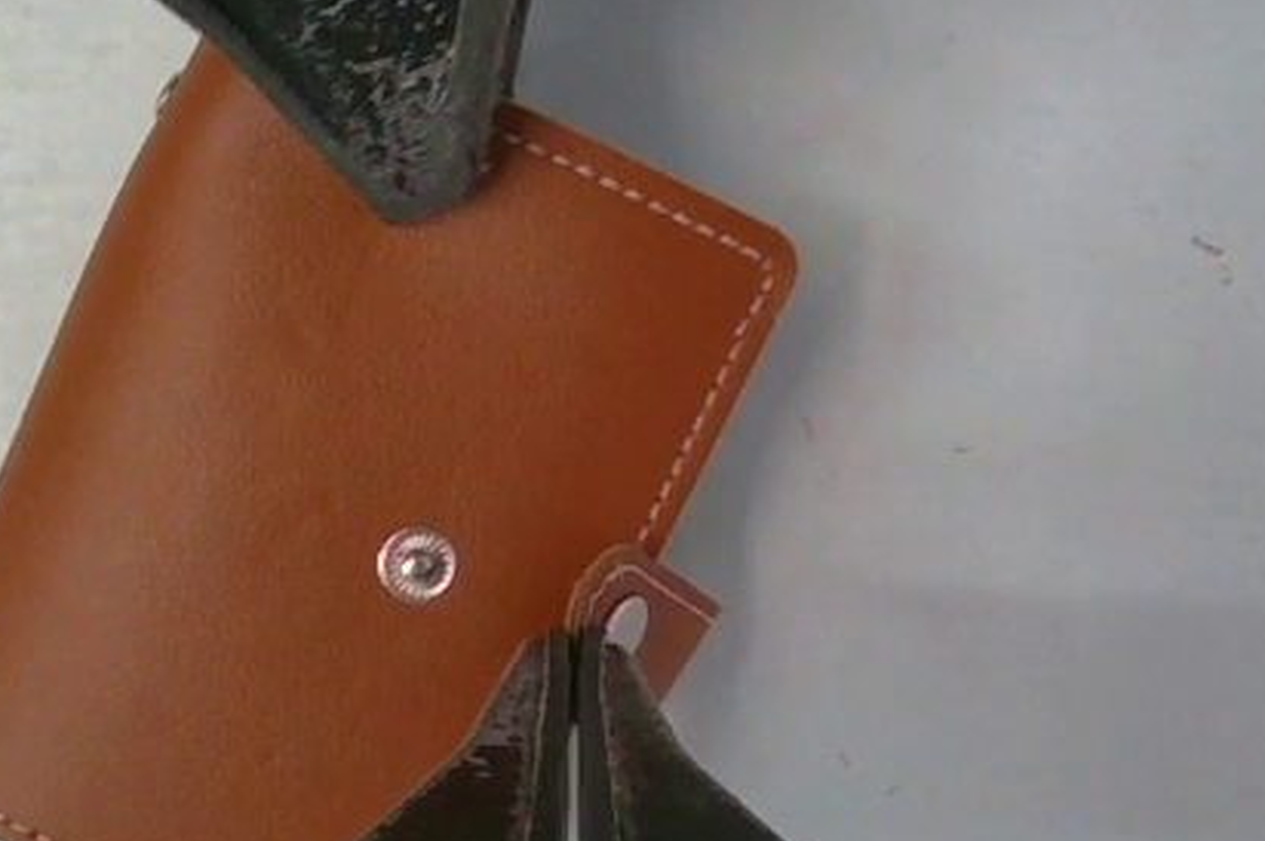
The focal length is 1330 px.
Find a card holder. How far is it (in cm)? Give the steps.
Position in the image: (369, 422)
Edge pixels: (37, 381), (686, 653)
Size in the image = √((686 - 37)² + (653 - 381)²) = 704 px
True size ≈ 8.3 cm
Distance = focal length × true size / size in the image = 1330 × 8.3 / 704 = 15.7 cm
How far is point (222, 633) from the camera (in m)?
0.153
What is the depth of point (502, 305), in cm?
14.8
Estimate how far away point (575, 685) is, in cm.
13.2
